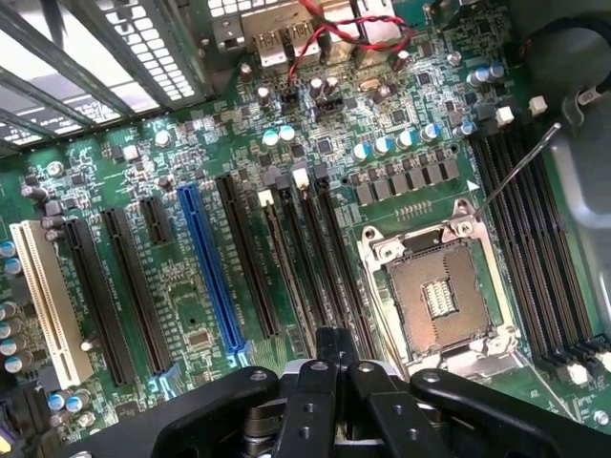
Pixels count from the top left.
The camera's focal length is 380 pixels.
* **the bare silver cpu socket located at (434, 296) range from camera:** 21.3 centimetres
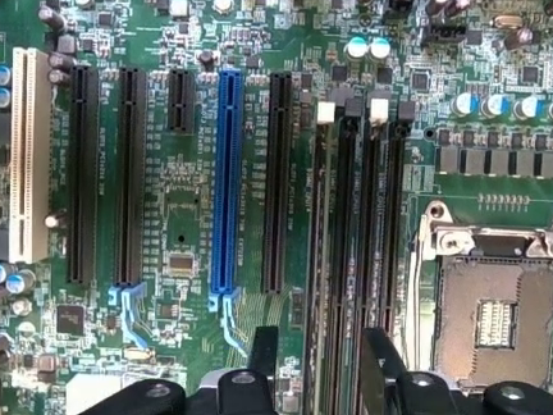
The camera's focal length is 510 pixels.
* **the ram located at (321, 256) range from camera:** 21.3 centimetres
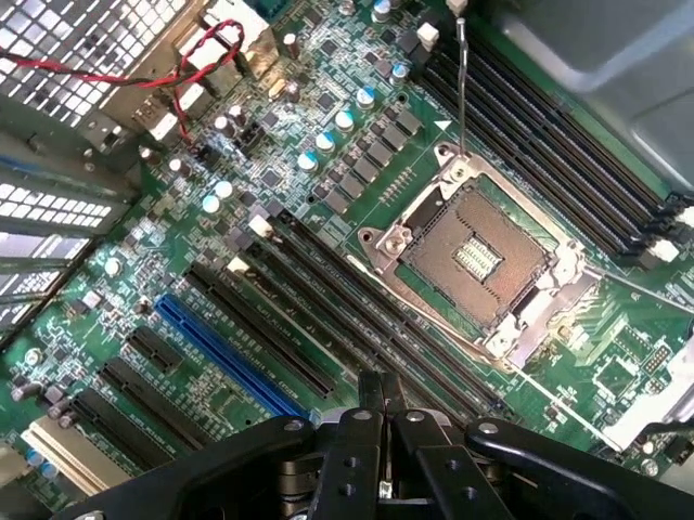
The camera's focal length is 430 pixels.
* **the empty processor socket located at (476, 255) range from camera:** 20.8 centimetres
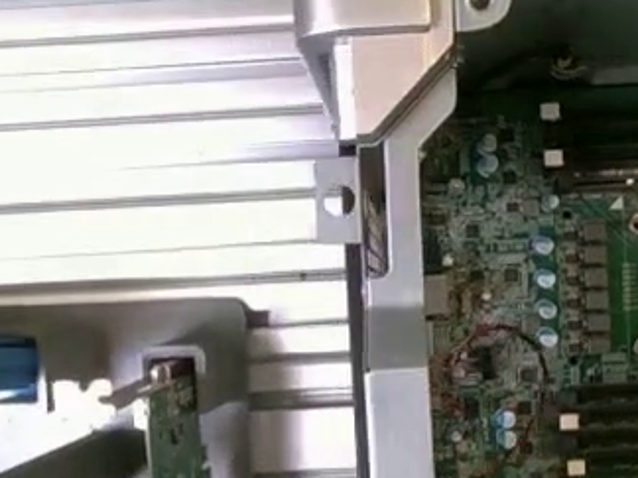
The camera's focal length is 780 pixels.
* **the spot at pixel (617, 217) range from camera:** 34.3 centimetres
